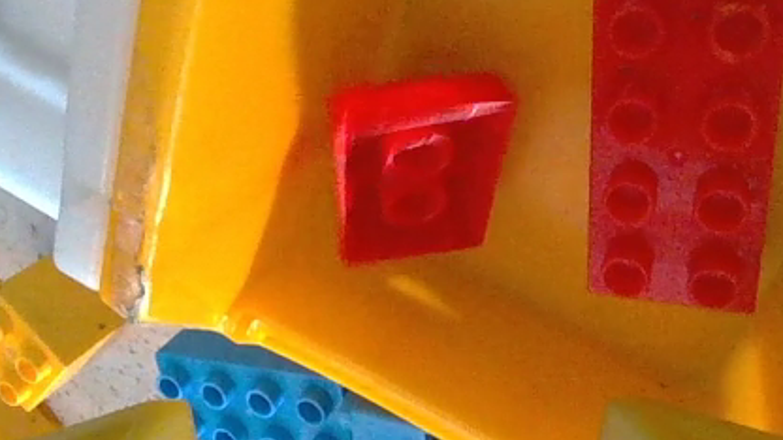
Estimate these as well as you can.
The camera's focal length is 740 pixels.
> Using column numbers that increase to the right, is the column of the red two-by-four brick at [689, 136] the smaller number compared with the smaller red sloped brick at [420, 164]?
no
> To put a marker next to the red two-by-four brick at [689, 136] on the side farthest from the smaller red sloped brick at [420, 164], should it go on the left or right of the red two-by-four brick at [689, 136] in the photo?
right
